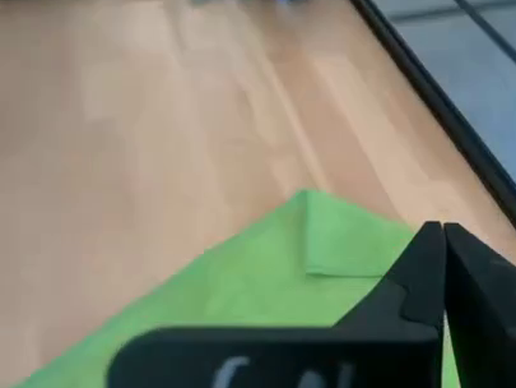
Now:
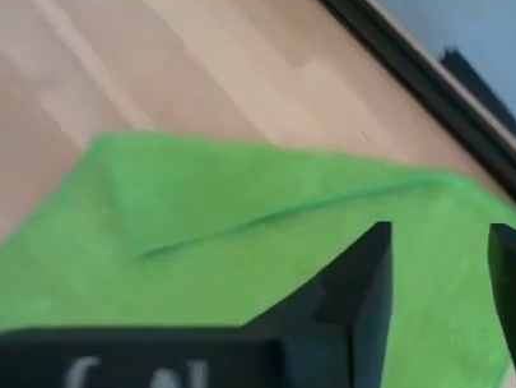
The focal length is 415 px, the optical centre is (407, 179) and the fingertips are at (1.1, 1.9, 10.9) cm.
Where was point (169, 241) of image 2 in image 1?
[328, 269]
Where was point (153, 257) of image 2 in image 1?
[315, 277]
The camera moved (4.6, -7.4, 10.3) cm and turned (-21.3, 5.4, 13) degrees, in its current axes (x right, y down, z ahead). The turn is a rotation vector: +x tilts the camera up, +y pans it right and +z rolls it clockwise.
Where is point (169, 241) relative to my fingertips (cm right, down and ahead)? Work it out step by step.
Same point in image 1: (328, 269)
Lens distortion: small
Corrected for the turn = (328, 269) rotated by (21.3, -5.4, -13) degrees = (293, 134)
Parallax in x = 293 − 169 = 124 px
Pixels from centre = 293 − 407 = -114 px
Depth = (focal length × move right − pixels from centre × move ahead) ÷ parallax = (415 × 4.6 − (-114) × 10.3) ÷ 124 = (1909 − (-1174.2)) ÷ 124 = 3083.2 ÷ 124 = 24.9 cm
Right of the camera ≈ -14.5 cm
Down from the camera ≈ 3.7 cm
From the fingertips = (right, down, depth) − fingertips = (-14.5, 3.7, 24.9) − (1.1, 1.9, 10.9) = (-15.6, 1.8, 14.0) cm
Would the fingertips close on that exact spot? no
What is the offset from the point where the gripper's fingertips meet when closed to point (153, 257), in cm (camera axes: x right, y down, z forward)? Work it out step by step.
Same point in image 1: (315, 277)
Lens distortion: small
Corrected for the turn = (315, 277) rotated by (21.3, -5.4, -13) degrees = (283, 145)
Parallax in x = 283 − 153 = 130 px
Pixels from centre = 283 − 407 = -124 px
Depth = (focal length × move right − pixels from centre × move ahead) ÷ parallax = (415 × 4.6 − (-124) × 10.3) ÷ 130 = (1909 − (-1277.2)) ÷ 130 = 3186.2 ÷ 130 = 24.5 cm
Right of the camera = (x − centre x) × depth ÷ focal length = (153 − 407) × 24.5 ÷ 415 = -15.0 cm
Down from the camera = (y − centre y) × depth ÷ focal length = (257 − 179) × 24.5 ÷ 415 = 4.6 cm
From the fingertips = (right, down, depth) − fingertips = (-15.0, 4.6, 24.5) − (1.1, 1.9, 10.9) = (-16.1, 2.7, 13.6) cm
Would the fingertips close on that exact spot? no
